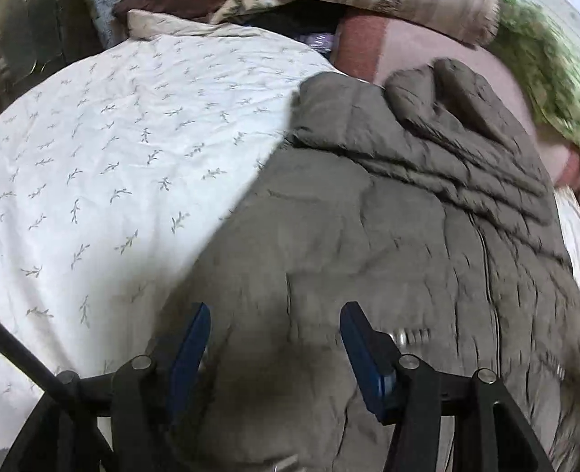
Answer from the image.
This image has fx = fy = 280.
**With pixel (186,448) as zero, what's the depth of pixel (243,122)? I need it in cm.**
22 cm

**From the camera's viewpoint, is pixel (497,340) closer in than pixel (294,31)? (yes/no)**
yes

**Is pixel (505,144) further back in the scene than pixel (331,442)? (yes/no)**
yes

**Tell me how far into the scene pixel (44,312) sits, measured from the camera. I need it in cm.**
15 cm

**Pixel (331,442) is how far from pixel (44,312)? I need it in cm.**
23 cm

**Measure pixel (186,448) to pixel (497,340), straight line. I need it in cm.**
26 cm

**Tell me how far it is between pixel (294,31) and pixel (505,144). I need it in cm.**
54 cm

